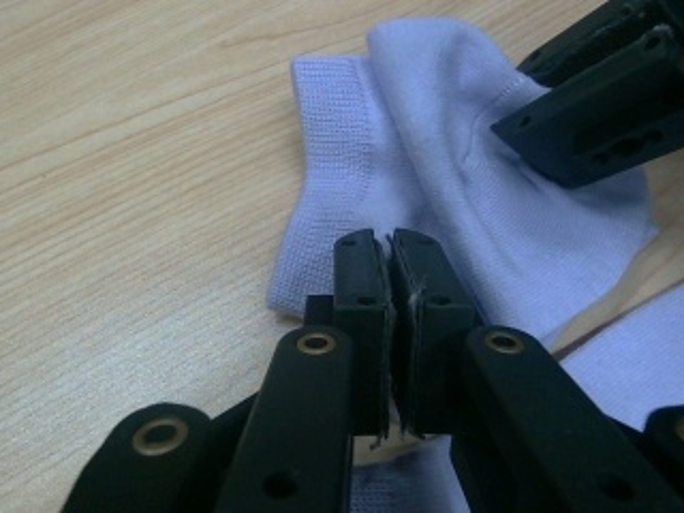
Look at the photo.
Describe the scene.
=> Soft lilac knitted fabric, which looks like socks, lies on a pale wood-grain surface. Black gripper fingers reach in from the bottom of the view, and another black gripper touches the fabric from the upper right.
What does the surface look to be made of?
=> Light wood or wood-effect laminate
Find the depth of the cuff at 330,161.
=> 114 millimeters
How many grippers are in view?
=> Two grippers are in view.
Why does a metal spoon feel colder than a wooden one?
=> Metal conducts heat away from your hand faster than wood does.
